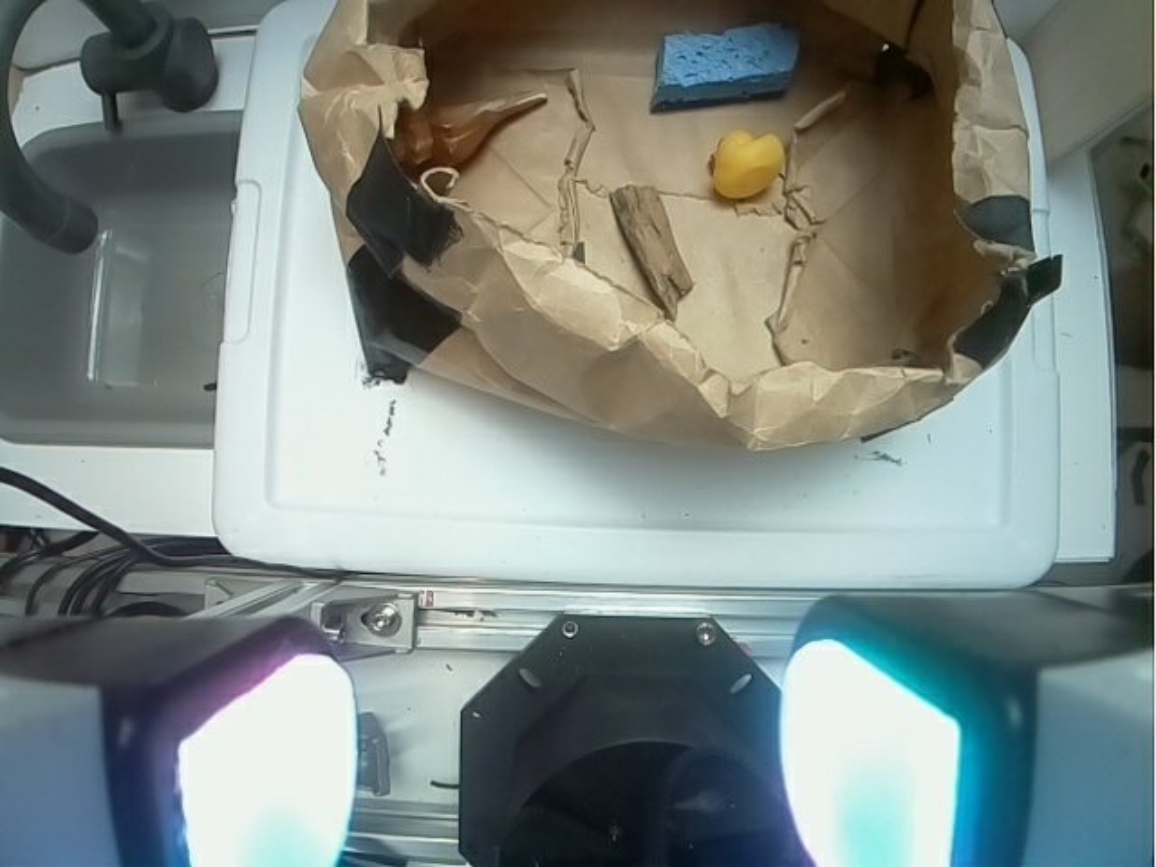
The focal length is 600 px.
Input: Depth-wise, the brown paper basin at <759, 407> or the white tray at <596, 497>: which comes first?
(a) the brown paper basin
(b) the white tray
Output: a
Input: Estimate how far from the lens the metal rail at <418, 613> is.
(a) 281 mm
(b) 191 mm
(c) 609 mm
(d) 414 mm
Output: a
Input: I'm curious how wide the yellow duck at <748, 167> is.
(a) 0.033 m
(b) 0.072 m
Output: a
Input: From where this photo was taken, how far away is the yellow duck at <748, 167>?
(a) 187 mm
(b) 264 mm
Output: b
